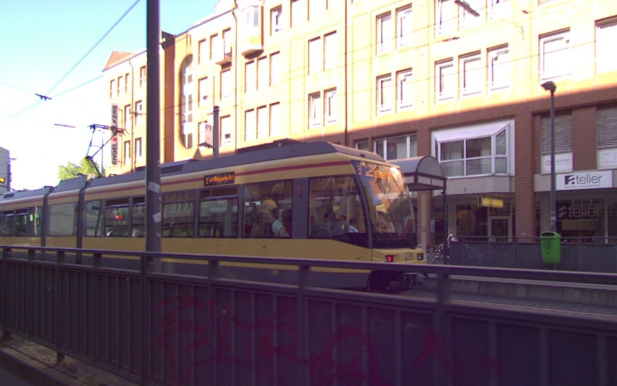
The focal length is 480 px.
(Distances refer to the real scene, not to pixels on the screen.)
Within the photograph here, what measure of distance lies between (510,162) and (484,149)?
5.87m

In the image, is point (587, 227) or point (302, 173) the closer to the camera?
point (302, 173)

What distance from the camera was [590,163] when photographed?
19147mm

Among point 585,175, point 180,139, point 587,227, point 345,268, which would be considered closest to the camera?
point 345,268

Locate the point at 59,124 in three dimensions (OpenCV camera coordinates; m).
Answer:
(-20.10, -5.35, 39.48)

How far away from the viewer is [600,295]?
28.5ft

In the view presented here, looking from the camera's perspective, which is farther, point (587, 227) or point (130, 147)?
point (130, 147)

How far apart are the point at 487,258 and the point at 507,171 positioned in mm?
9876

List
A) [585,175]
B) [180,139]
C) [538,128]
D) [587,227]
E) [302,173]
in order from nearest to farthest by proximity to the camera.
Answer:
[302,173] → [585,175] → [538,128] → [587,227] → [180,139]

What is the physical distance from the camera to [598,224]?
79.4 feet

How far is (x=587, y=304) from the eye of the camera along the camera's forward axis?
28.9ft

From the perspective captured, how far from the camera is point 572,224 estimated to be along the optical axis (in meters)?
25.1

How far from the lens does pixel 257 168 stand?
1106cm

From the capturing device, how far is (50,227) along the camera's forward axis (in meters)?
19.5

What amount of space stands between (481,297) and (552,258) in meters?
2.20

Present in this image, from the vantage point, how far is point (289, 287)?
10.7 meters

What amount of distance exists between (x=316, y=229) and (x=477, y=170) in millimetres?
13859

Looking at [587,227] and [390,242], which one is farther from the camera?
[587,227]

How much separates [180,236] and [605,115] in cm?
1697

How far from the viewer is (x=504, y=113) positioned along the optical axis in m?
21.4

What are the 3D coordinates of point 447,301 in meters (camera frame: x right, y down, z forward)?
(2.82, 2.14, 9.58)

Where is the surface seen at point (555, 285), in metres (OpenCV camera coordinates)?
(4.88, 1.77, 9.28)

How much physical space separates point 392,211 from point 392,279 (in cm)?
137
